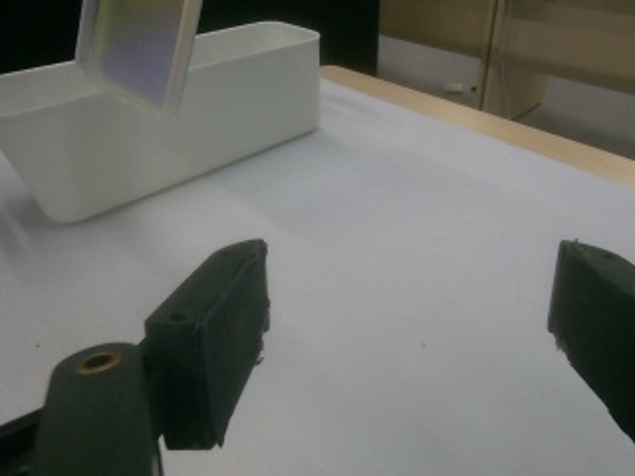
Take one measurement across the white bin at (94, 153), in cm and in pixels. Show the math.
True size ≈ 25.0 cm
Opposite edges: (7, 154), (318, 91)
Size in pixels = √((318 - 7)² + (154 - 91)²) = 317 px
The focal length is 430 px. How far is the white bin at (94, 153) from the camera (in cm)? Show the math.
Distance from the camera = focal length × true size / size in pixels = 430 × 25.0 / 317 = 33.9 cm
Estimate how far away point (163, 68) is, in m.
0.231
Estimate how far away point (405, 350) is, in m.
0.241
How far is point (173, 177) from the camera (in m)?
0.364
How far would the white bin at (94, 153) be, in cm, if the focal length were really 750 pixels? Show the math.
Distance from the camera = focal length × true size / size in pixels = 750 × 25.0 / 317 = 59.1 cm
